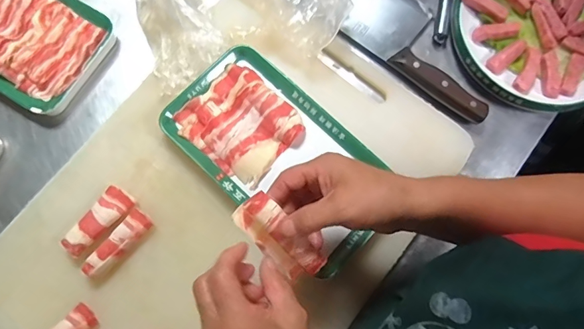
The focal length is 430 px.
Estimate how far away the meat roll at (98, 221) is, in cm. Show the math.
Edges: (67, 251), (126, 192)
Physical size: about 8.3 cm
Apparent size = sqrt((126 - 67)^2 + (251 - 192)^2) = 83 px
Depth = focal length * physical size / apparent size = 430 * 8.3 / 83 = 43.0 cm
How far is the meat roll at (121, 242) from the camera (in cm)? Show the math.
Edges: (146, 214), (87, 276)
Physical size: about 8.3 cm
Apparent size = sqrt((146 - 87)^2 + (276 - 214)^2) = 86 px
Depth = focal length * physical size / apparent size = 430 * 8.3 / 86 = 41.5 cm
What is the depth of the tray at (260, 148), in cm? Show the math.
Edges: (196, 79), (369, 239)
Physical size: about 24.8 cm
Apparent size = sqrt((369 - 196)^2 + (239 - 79)^2) = 236 px
Depth = focal length * physical size / apparent size = 430 * 24.8 / 236 = 45.2 cm
